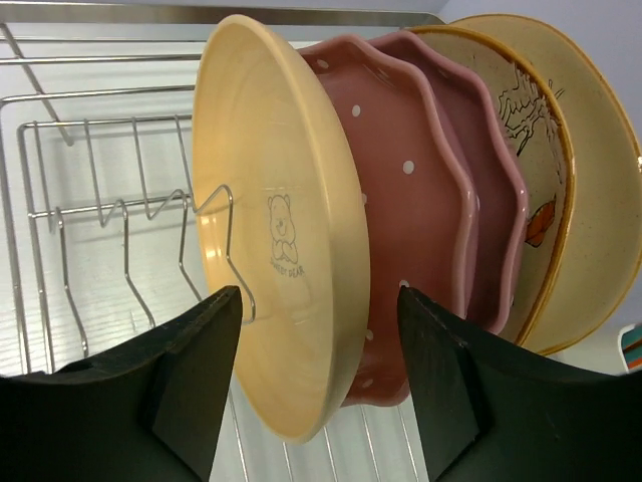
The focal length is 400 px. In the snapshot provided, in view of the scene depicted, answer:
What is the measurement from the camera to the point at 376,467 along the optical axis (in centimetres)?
30.1

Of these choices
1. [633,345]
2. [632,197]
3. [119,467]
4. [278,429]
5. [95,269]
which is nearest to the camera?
[119,467]

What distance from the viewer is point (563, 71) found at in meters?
0.173

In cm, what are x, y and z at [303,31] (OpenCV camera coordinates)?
(-1.3, -19.2, 36.3)

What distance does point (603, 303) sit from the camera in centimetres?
17.0

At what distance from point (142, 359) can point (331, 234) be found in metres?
0.060

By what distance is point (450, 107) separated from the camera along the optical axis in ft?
0.536

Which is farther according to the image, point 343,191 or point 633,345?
point 633,345

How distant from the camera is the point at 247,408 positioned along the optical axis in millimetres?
283

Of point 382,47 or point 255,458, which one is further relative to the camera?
point 255,458

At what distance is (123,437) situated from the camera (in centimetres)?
6.4

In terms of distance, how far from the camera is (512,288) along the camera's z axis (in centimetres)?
16.0

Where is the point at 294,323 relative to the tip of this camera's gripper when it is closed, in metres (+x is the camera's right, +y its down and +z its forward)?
(-0.011, 0.019, 0.039)

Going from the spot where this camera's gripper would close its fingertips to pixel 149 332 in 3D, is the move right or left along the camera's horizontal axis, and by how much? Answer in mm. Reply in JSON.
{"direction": "left", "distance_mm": 42}

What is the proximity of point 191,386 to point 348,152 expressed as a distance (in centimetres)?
8.0

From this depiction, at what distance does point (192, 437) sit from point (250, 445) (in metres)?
0.210

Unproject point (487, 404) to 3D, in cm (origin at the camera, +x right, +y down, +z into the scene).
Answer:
(2.9, 2.8, 6.8)

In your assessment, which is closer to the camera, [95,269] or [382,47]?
[382,47]

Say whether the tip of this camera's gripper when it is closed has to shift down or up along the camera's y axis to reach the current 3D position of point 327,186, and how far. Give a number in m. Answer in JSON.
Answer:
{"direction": "up", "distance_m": 0.036}

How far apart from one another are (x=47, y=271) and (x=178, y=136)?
0.135m

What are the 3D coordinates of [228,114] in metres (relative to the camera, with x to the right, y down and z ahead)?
(-0.049, -0.068, 0.215)

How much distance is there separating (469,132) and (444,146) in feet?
0.068

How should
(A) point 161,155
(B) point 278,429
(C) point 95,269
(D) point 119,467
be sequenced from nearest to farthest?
(D) point 119,467, (B) point 278,429, (C) point 95,269, (A) point 161,155

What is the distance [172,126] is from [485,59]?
9.29 inches

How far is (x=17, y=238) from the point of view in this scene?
0.264 metres

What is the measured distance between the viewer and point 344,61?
0.184 m

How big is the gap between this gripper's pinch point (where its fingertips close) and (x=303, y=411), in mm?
58
